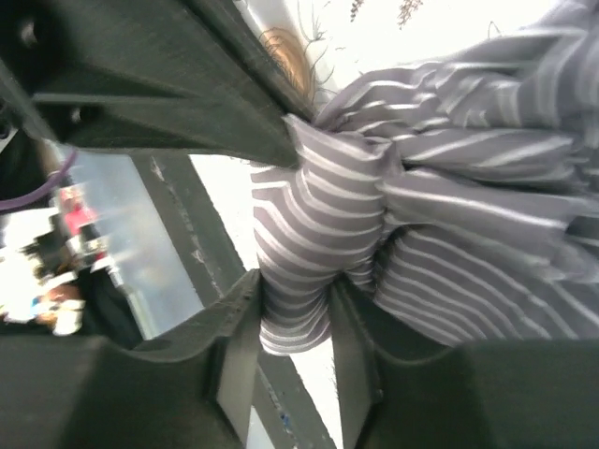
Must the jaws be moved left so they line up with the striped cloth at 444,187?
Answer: No.
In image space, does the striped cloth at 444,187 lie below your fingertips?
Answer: No.
